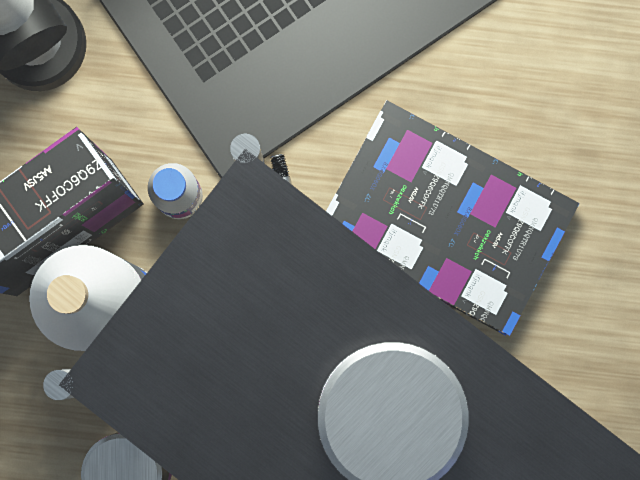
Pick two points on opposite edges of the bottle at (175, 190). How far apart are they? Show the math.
Actual size: about 4.5 cm
Edge pixels: (158, 208), (192, 174)
Size in the image = sqrt((192 - 158)^2 + (208 - 174)^2) = 48 px
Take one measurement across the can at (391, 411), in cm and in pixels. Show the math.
Actual size: about 8.4 cm
Edge pixels: (318, 411), (467, 411)
Size in the image = 467 - 318 = 149 px
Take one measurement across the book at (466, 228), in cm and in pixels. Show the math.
Actual size: about 21.3 cm
Edge pixels: (350, 166), (543, 269)
Size in the image = sqrt((543 - 350)^2 + (269 - 166)^2) = 219 px
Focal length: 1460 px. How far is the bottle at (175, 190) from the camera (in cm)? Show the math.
Distance = focal length * actual size / size in the image = 1460 * 4.5 / 48 = 136.9 cm
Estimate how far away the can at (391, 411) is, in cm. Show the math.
Distance = focal length * actual size / size in the image = 1460 * 8.4 / 149 = 82.3 cm
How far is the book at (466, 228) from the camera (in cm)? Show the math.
Distance = focal length * actual size / size in the image = 1460 * 21.3 / 219 = 142.0 cm
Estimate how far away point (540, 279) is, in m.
1.455
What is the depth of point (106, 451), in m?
1.332
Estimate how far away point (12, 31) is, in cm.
129.3
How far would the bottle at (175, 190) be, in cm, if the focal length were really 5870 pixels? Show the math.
Distance = focal length * actual size / size in the image = 5870 * 4.5 / 48 = 550.3 cm
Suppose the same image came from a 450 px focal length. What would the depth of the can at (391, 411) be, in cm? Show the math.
Distance = focal length * actual size / size in the image = 450 * 8.4 / 149 = 25.4 cm
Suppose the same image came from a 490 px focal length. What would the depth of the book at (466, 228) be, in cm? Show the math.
Distance = focal length * actual size / size in the image = 490 * 21.3 / 219 = 47.7 cm
